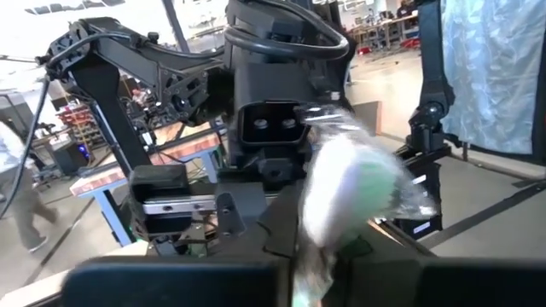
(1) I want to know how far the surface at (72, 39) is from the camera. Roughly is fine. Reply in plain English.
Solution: 0.4 metres from the camera.
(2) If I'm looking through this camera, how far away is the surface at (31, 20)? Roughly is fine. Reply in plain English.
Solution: I'd say 3.5 metres.
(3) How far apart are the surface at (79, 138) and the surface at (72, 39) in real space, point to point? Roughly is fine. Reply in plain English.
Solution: Approximately 5.3 metres.
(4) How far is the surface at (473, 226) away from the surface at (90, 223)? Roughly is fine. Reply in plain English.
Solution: Looks like 3.6 metres.
